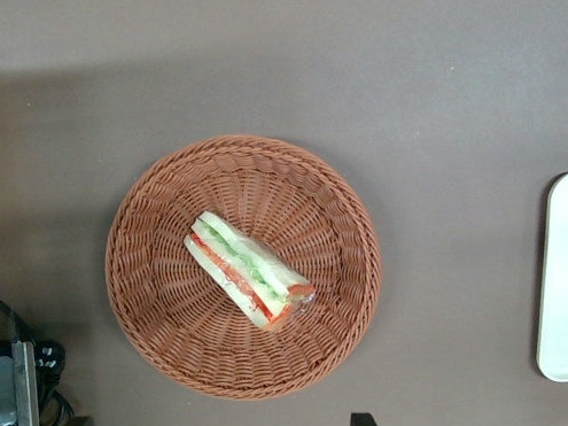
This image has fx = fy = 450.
Does the round reddish-brown basket at pixel column 145, row 272 lie beyond 100 centimeters of the camera?
no
the depth at the sandwich at pixel column 249, row 270?
Roughly 44.3 centimeters.
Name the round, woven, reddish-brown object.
It is a wicker basket.
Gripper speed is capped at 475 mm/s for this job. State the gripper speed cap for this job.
475 mm/s
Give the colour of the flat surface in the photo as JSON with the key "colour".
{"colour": "grey"}
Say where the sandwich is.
In the basket
